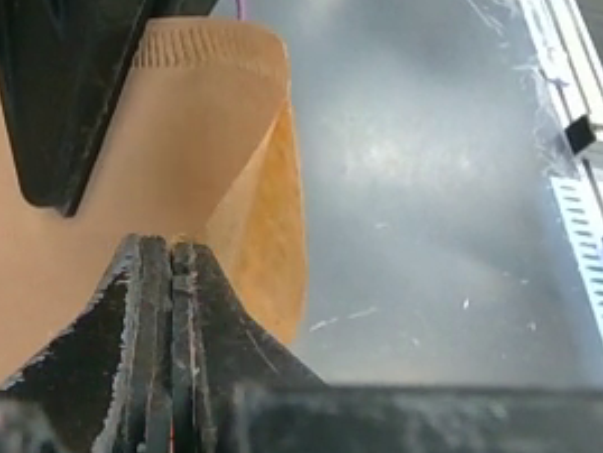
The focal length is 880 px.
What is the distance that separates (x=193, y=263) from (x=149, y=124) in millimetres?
34

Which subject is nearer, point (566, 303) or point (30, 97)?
point (30, 97)

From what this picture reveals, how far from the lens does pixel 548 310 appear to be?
717mm

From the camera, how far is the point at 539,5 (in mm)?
935

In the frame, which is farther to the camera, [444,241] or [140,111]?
[444,241]

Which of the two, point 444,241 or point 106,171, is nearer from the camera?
point 106,171

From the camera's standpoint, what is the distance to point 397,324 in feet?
2.08

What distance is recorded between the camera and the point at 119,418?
0.07 m

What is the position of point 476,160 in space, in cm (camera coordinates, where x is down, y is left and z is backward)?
(-5.7, -14.5, -76.3)

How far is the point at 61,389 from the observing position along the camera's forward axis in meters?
0.08

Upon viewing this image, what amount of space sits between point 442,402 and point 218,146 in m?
0.11

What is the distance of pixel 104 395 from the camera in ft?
0.27

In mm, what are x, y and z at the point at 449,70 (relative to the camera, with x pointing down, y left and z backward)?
(-141, -131, -806)

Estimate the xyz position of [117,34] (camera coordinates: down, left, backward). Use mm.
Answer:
(-32, 31, -142)

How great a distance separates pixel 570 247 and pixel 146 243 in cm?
67.5

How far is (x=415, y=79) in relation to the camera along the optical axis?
0.78m

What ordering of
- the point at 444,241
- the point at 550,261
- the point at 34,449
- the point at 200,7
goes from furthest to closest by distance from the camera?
the point at 550,261
the point at 444,241
the point at 200,7
the point at 34,449

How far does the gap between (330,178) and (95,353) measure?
0.58 metres

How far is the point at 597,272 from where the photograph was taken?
768mm

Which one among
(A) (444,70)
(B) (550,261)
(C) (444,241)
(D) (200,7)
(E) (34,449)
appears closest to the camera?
(E) (34,449)

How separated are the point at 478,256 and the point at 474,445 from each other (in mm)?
683

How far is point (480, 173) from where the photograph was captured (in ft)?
2.48
